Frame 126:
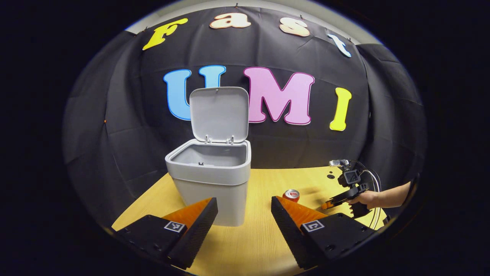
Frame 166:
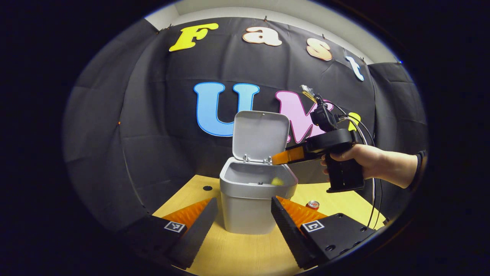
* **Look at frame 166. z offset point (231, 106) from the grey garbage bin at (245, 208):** 29.1 centimetres
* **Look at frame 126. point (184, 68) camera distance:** 44.4 centimetres
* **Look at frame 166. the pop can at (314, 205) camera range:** 38.9 centimetres
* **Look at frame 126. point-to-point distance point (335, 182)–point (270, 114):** 60.5 centimetres
